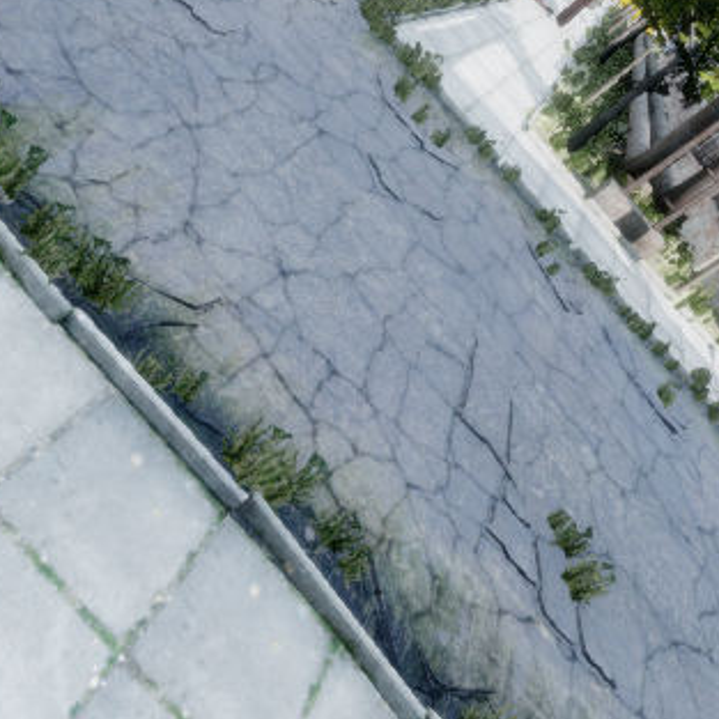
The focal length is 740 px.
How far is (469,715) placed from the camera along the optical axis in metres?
5.04

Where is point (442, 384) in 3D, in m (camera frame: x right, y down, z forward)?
(0.79, 0.18, 7.07)

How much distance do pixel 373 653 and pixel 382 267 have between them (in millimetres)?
3784

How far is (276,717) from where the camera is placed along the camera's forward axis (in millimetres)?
4247

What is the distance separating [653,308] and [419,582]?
10.1 meters

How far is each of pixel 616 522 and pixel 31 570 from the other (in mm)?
6157

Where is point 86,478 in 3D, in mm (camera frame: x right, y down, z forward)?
(-1423, 580, 4101)

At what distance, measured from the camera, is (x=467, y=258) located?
9019mm

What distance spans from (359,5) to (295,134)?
17.1 feet

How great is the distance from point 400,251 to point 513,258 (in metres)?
2.83

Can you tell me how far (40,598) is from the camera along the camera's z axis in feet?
12.1

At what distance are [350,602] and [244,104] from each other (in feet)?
15.6

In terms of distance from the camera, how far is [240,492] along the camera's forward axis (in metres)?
4.58

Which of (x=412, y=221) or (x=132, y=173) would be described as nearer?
(x=132, y=173)

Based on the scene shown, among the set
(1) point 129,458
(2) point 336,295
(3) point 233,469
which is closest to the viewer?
(1) point 129,458

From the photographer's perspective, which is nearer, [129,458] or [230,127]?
[129,458]

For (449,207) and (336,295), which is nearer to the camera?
(336,295)

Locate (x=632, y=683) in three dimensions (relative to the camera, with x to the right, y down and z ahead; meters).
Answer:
(2.33, 2.65, 6.76)

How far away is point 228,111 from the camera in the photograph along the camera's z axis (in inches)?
271

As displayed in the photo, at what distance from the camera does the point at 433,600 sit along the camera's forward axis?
5.52 metres

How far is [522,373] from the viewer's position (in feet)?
27.6

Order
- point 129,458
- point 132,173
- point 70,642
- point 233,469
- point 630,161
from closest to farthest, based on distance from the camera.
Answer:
point 70,642
point 129,458
point 233,469
point 132,173
point 630,161

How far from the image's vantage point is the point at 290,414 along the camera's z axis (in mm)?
5422
